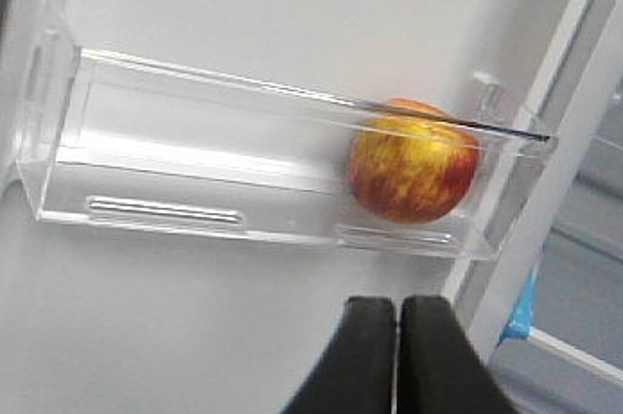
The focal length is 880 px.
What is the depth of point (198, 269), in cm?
54.4
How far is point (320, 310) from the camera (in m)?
0.598
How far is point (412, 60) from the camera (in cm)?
54.9
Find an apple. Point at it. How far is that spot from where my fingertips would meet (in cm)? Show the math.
Where the fingertips would meet: pixel (397, 361), depth: about 12.0 cm
Apple: pixel (412, 163), depth: about 49.1 cm
Ahead = object depth - fingertip depth = 49.1 - 12.0 = 37.1 cm
Right of the fingertips: about 0.8 cm
Down from the fingertips: about -1.7 cm
Total distance = sqrt(ahead^2 + right^2 + down^2) = sqrt(37.1^2 + 0.8^2 + (-1.7)^2) = 37.1 cm
